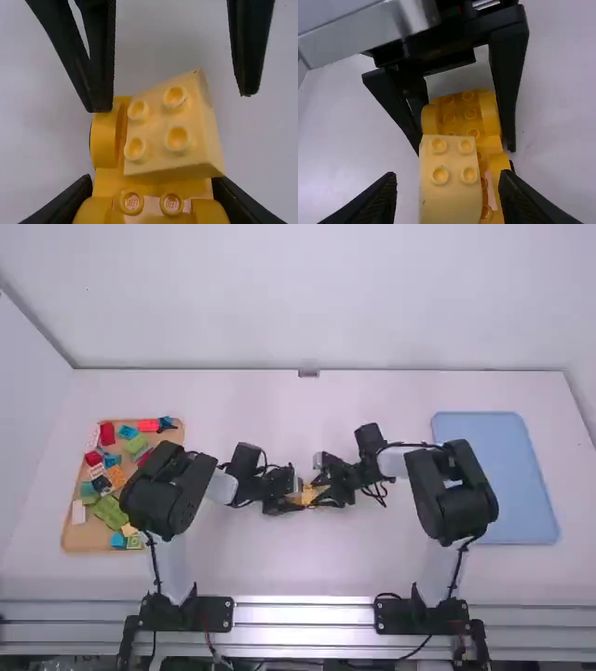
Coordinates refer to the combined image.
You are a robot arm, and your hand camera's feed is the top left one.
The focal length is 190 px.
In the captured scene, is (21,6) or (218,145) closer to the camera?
(218,145)

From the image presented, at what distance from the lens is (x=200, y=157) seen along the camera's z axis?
2.35 inches

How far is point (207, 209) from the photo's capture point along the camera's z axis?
68 mm

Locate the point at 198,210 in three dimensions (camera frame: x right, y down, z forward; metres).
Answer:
(0.018, 0.035, 0.067)

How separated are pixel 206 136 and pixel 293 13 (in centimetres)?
19.5

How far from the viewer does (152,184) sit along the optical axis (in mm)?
78

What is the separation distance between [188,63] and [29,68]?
0.411 ft

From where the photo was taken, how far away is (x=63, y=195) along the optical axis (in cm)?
7.0

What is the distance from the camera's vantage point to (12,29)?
177 mm

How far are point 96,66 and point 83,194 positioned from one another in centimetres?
5.7

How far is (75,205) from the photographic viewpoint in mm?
73

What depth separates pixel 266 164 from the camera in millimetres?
107

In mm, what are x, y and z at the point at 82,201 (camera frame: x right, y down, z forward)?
(-28, 38, 80)

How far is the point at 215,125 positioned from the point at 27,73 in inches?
5.66

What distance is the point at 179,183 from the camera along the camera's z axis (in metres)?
0.08

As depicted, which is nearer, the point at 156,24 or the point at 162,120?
the point at 162,120

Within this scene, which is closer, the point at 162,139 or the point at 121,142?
the point at 162,139
